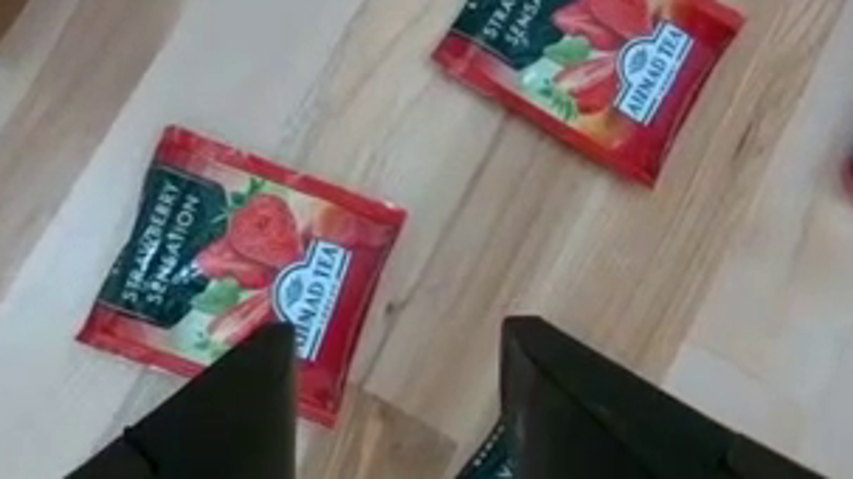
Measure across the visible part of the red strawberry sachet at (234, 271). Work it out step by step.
True size ≈ 6.9 cm
Edge pixels: (130, 234), (363, 317)
Apparent size = √((363 - 130)² + (317 - 234)²) = 247 px
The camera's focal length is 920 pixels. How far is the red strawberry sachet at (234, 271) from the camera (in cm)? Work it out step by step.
Depth = focal length · true size / apparent size = 920 · 6.9 / 247 = 25.7 cm
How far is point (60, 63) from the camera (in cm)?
26.5
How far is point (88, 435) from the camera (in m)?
0.250
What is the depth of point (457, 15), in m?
0.276
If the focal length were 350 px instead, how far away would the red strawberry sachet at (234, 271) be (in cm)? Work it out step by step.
Depth = focal length · true size / apparent size = 350 · 6.9 / 247 = 9.8 cm
